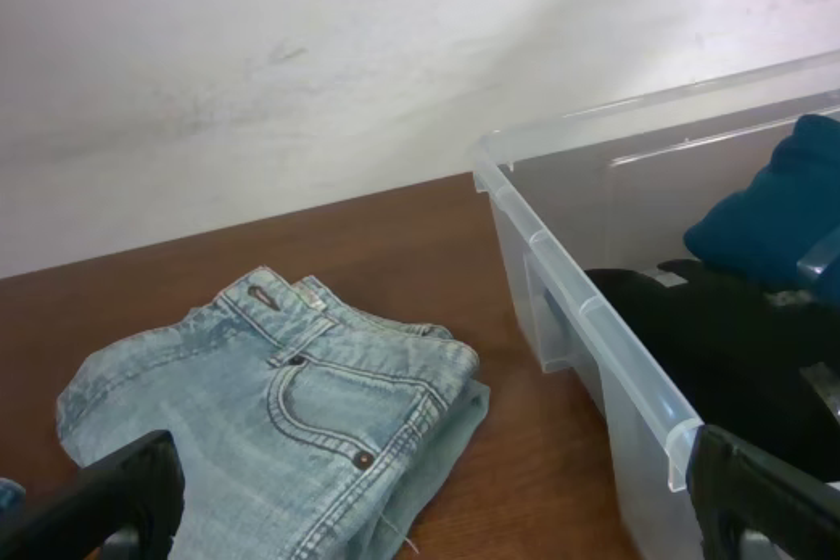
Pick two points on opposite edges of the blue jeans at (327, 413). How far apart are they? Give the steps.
True size: about 25.5 cm
Edges: (58, 416), (484, 412)
Size in the image = sqrt((484 - 58)^2 + (416 - 412)^2) = 426 px
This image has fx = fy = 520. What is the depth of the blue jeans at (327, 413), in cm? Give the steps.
Depth = focal length * true size / size in the image = 520 * 25.5 / 426 = 31.1 cm
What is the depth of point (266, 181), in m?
0.607
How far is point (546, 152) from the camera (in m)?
0.343
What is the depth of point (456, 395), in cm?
28.1
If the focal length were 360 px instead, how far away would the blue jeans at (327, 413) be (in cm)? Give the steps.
Depth = focal length * true size / size in the image = 360 * 25.5 / 426 = 21.5 cm
